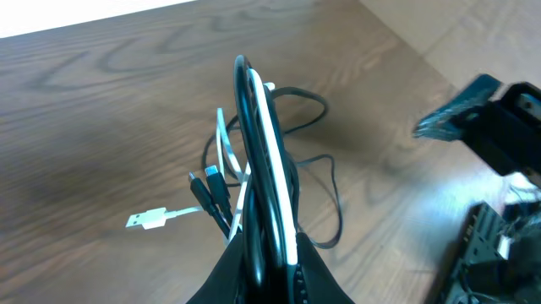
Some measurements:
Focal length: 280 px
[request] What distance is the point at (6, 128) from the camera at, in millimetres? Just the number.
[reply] 348
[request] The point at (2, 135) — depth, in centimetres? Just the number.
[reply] 34.3
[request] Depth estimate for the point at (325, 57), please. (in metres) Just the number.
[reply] 0.666
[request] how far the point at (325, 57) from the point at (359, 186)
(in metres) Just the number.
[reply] 0.338
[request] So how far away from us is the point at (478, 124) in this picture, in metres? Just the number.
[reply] 0.256
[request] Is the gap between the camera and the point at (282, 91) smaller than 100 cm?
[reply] yes
